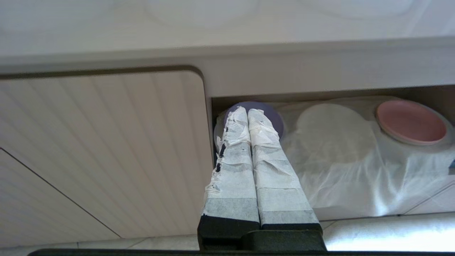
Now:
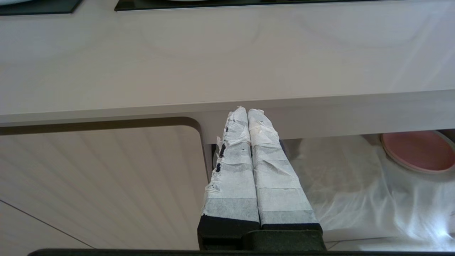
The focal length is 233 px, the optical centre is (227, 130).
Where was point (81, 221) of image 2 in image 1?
[87, 188]
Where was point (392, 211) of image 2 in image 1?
[385, 181]
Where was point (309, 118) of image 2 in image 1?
[304, 67]
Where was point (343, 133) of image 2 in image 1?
[337, 86]
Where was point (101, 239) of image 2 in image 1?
[106, 211]
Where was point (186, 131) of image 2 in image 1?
[190, 78]
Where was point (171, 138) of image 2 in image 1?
[177, 86]
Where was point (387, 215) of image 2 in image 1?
[381, 186]
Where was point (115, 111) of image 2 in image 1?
[125, 55]
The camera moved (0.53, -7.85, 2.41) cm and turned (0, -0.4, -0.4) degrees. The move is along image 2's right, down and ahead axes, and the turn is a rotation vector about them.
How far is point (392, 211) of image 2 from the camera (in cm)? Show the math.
In image 1: (385, 181)
Lens distortion: small
Corrected for the turn = (385, 181) rotated by (0, 0.4, 0.4) degrees = (387, 182)
Parallax in y = 182 - 211 = -29 px
Pixels from centre = 182 - 130 = 52 px
Depth = (focal length * move down - pixels from centre * move ahead) / parallax = (233 * (-7.85) - 52 * 2.41) / (-29) = (-1829.05 - 125.32) / (-29) = -1954.37 / (-29) = 67.4 cm
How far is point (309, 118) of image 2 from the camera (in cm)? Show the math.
In image 1: (304, 67)
Lens distortion: small
Corrected for the turn = (304, 67) rotated by (0, 0.4, 0.4) degrees = (306, 67)
Parallax in y = 67 - 118 = -51 px
Pixels from centre = 67 - 130 = -63 px
Depth = (focal length * move down - pixels from centre * move ahead) / parallax = (233 * (-7.85) - (-63) * 2.41) / (-51) = (-1829.05 - (-151.83)) / (-51) = -1677.22 / (-51) = 32.9 cm
